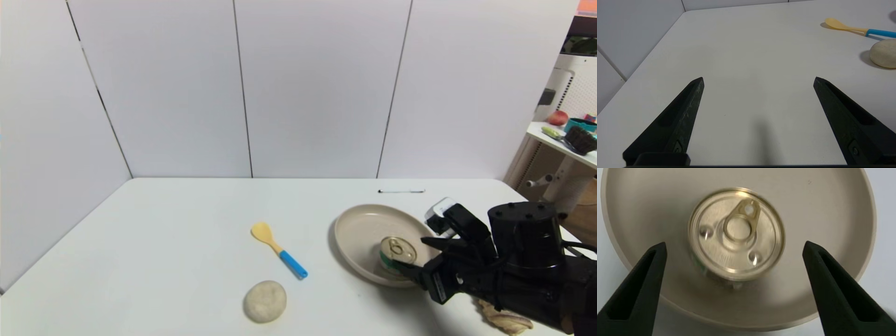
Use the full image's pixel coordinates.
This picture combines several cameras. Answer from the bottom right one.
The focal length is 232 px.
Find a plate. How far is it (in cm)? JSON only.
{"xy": [644, 172], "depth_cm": 20.1}
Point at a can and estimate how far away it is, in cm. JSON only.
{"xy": [737, 233], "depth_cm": 16.5}
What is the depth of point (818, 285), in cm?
10.8
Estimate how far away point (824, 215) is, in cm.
21.7
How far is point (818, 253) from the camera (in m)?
0.12
